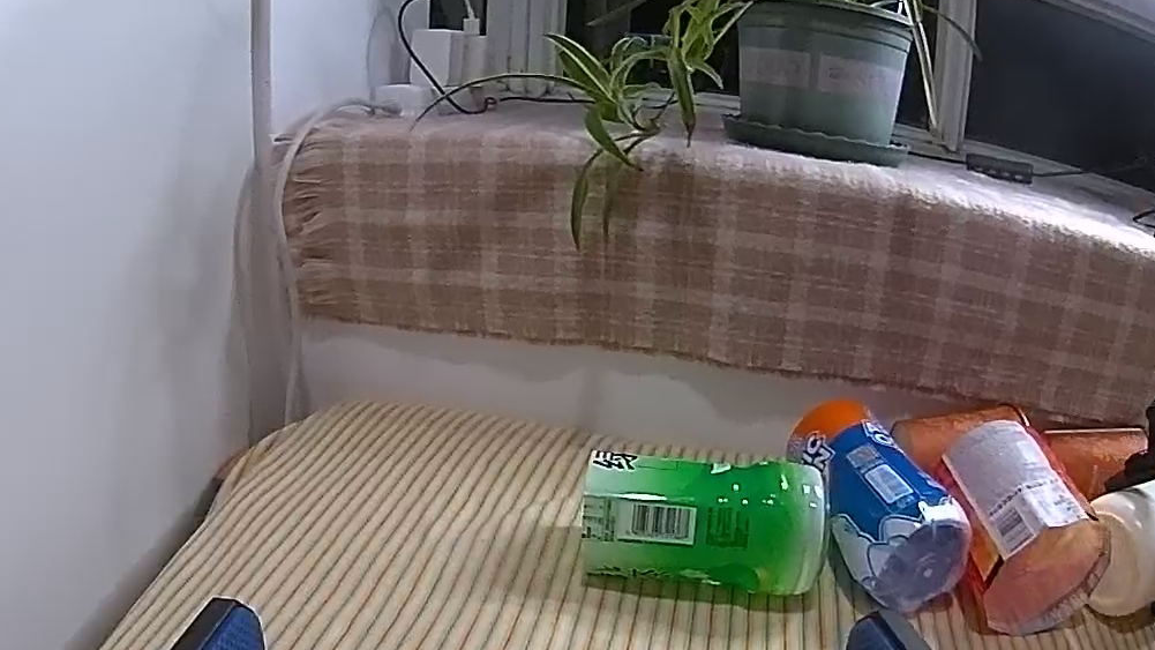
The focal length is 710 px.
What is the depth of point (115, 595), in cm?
35.9
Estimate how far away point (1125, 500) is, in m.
0.295
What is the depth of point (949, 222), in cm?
37.1
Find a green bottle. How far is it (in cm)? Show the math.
Pixel: (702, 527)
Endpoints: (581, 518), (825, 530)
Apparent size = √((825 - 581)² + (530 - 518)²) = 244 px
Physical size ≈ 11.4 cm
Distance from the camera = focal length × physical size / apparent size = 710 × 11.4 / 244 = 33.2 cm
